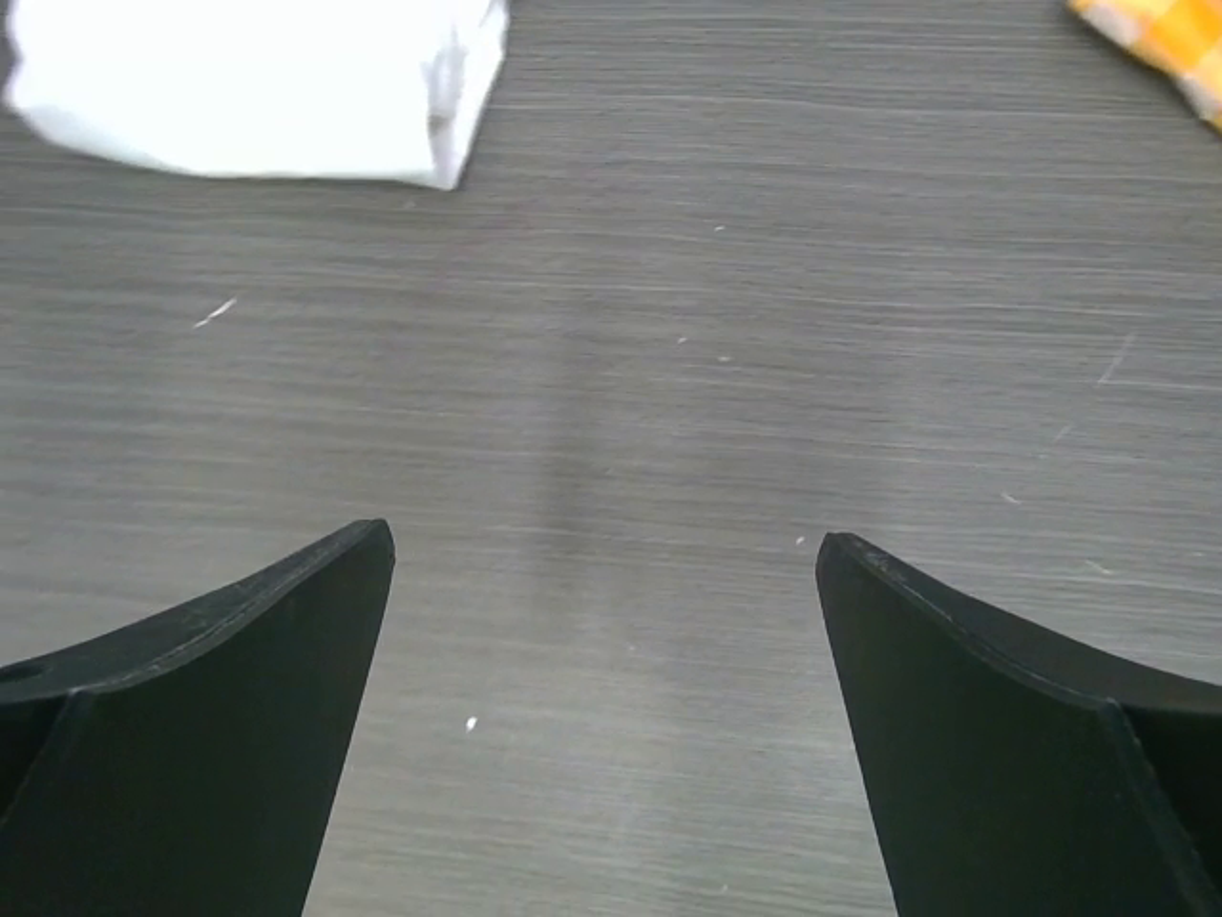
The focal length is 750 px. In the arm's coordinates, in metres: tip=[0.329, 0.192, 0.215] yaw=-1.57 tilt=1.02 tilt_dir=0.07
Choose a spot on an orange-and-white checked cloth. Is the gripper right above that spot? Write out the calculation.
Orange-and-white checked cloth: pixel (1173, 37)
Spot straight below the gripper: (651, 557)
Error right in the image ≈ 0.228 m
Error up in the image ≈ 0.227 m
Image right, in the arm's axes = (cos(yaw), sin(yaw)) = (cos(-1.57), sin(-1.57)) = (0.001, -1.000)
Image up, in the arm's axes = (-sin(yaw), cos(yaw)) = (1.000, 0.001)
Move = error right × image right + error up × image up = 0.228 × (0.001, -1.000) + 0.227 × (1.000, 0.001) = (0.227, -0.228) m
Target = tip + move = (0.329, 0.192) + (0.227, -0.228) = (0.556, -0.036) m
Distance to move = √(0.227² + (-0.228)²) = 0.322 m
Lined up (within 0.02 m)? 0.322 ≥ 0.02, so no
